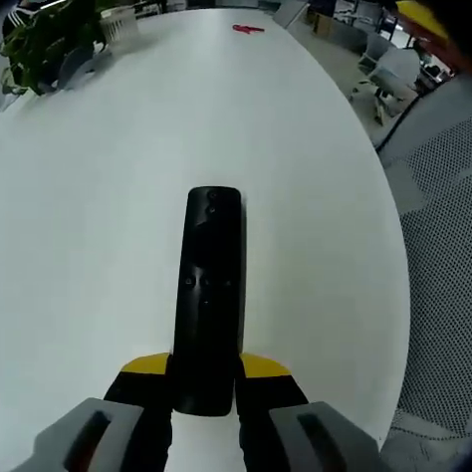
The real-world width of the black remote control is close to 1.4 inches.
